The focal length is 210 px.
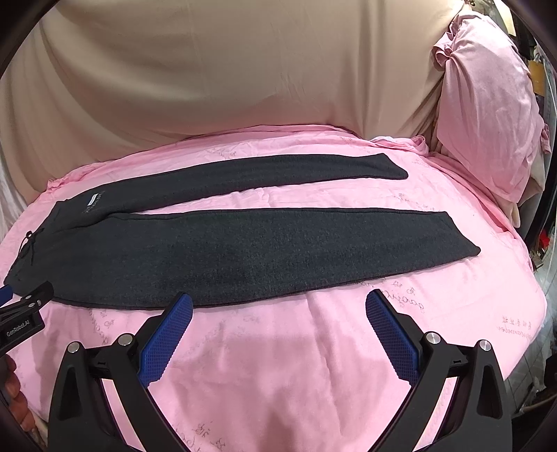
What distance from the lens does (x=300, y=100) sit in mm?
480

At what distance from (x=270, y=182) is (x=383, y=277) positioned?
0.826 ft

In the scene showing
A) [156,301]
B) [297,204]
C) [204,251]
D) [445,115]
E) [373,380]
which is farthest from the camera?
[445,115]

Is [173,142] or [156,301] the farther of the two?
[173,142]

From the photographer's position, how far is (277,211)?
308 mm

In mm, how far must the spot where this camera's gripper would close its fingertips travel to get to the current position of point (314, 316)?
84

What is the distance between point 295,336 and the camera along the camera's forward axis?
0.588 ft

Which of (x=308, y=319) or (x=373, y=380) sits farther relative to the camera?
(x=308, y=319)

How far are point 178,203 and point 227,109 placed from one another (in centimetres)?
28.6

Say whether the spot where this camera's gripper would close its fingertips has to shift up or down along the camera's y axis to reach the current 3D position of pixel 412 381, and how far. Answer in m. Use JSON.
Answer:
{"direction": "down", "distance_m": 0.019}

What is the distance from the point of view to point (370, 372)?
144 mm

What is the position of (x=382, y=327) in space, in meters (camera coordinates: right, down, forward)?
(0.050, 0.046, 0.089)

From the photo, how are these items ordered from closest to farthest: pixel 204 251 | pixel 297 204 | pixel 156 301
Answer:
1. pixel 156 301
2. pixel 204 251
3. pixel 297 204

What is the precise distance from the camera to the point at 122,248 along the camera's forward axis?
259 millimetres

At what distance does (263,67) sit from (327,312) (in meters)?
0.503

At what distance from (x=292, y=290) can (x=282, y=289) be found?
10mm

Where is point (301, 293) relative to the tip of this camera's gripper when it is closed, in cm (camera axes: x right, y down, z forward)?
(2.1, 2.5, 8.5)

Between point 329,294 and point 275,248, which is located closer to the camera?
point 329,294

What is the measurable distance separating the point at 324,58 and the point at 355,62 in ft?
0.281

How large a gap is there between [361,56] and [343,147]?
268 millimetres

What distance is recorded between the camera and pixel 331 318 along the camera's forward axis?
0.619ft

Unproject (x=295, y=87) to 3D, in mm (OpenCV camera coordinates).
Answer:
(37, -361, 443)

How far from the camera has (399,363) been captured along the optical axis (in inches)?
2.64

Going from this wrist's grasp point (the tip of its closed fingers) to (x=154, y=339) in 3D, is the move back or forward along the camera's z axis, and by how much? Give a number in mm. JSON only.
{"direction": "back", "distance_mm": 62}

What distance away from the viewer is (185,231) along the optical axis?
0.926 feet

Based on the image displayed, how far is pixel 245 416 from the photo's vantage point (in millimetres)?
121

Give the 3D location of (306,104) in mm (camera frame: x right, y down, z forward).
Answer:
(70, -343, 495)
